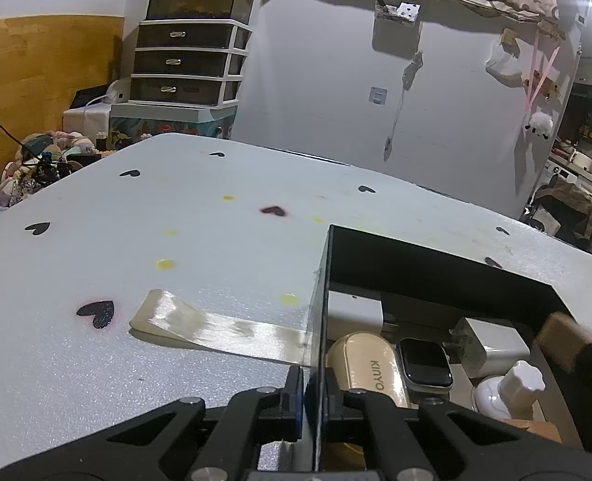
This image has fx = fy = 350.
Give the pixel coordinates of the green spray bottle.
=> The camera can't see the green spray bottle from here.
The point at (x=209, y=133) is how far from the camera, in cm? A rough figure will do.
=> About 104 cm.
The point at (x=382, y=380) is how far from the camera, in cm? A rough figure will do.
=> About 16 cm.
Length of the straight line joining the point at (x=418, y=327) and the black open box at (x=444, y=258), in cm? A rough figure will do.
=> About 6 cm.
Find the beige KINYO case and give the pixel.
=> (x=367, y=366)
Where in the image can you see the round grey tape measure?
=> I can't spot any round grey tape measure.
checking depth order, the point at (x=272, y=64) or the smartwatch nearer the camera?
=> The smartwatch.
